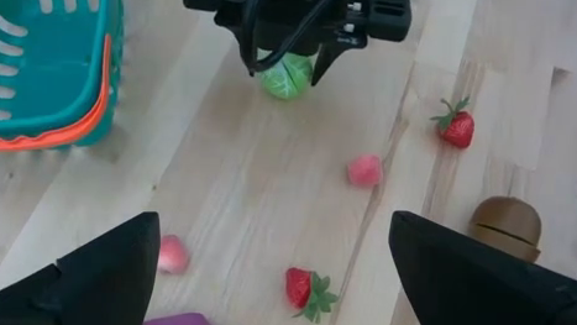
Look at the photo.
Q: Suppose the picture is mirrored top-to-bottom. Is the green ball then to the right or left of the small red fruit at <455, 122>?
A: Left.
Q: Does the right half of the photo contain less or more of the basket at <8, 73> than the left half?
A: Less.
Q: Which direction, left or right, would the small red fruit at <455, 122> need to go to end up on the other side of the green ball as seen by the camera?
A: Left.
Q: To centre the basket at <8, 73> in a zoomed-in view, which direction should the image itself be dragged, left or right?
A: Right.
